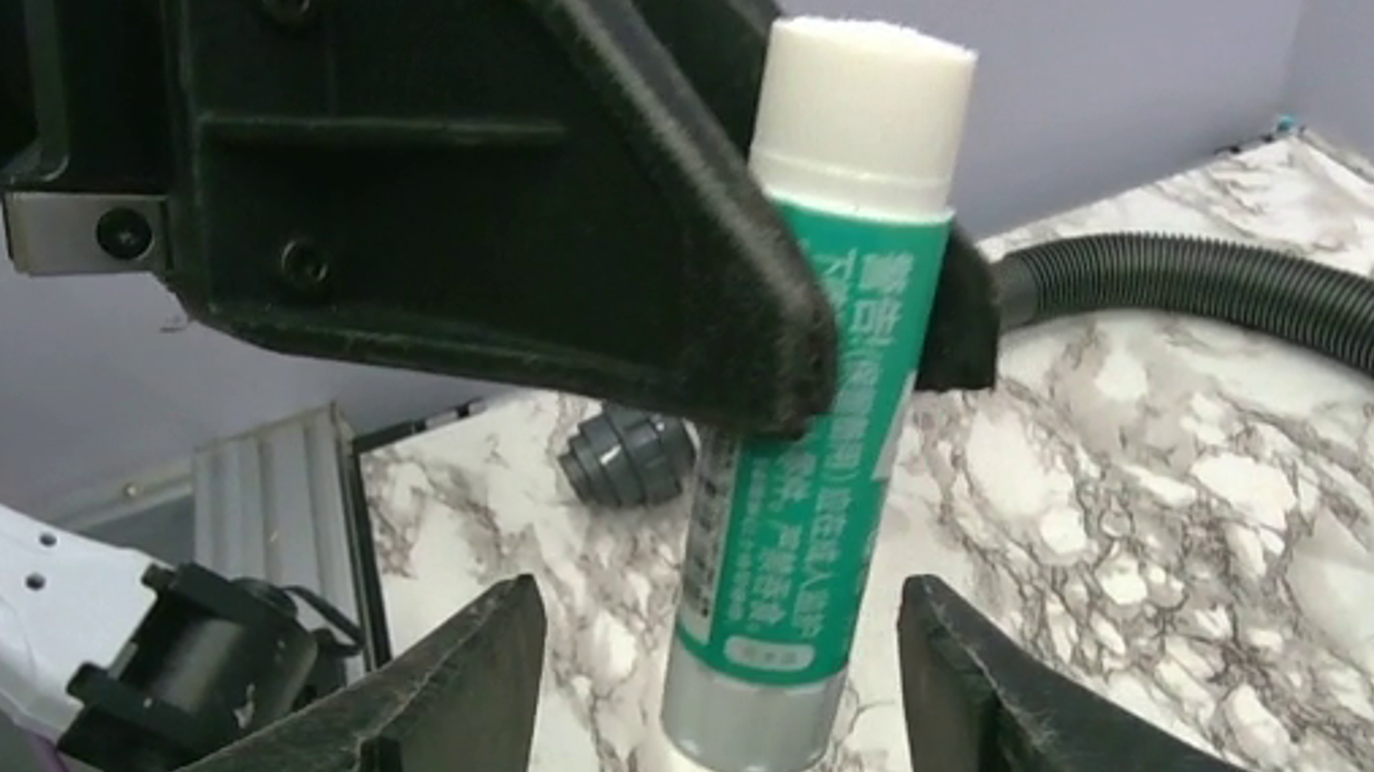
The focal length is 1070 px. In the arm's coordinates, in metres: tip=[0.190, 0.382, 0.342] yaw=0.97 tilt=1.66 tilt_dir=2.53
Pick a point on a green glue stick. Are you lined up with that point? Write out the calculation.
Green glue stick: at (863, 115)
Going straight down, the gripper lands at: (717, 601)
Error right in the picture ≈ 0.022 m
Error up in the picture ≈ -0.011 m (as if seen from straight overhead; perspective puts the point's pixel above the landing spot)
Picture right, in the arm's axes = (cos(yaw), sin(yaw)) = (cos(0.97), sin(0.97)) = (0.565, 0.825)
Picture up, in the arm's axes = (-sin(yaw), cos(yaw)) = (-0.825, 0.565)
Move = error right × picture right + error up × picture up = 0.022 × (0.565, 0.825) + (-0.011) × (-0.825, 0.565) = (0.022, 0.012) m
Goal = tip + move = (0.190, 0.382) + (0.022, 0.012) = (0.212, 0.394) m
Length of the move = √(0.022² + 0.012²) = 0.025 m
Lined up (within 0.02 m)? 0.025 ≥ 0.02, so no
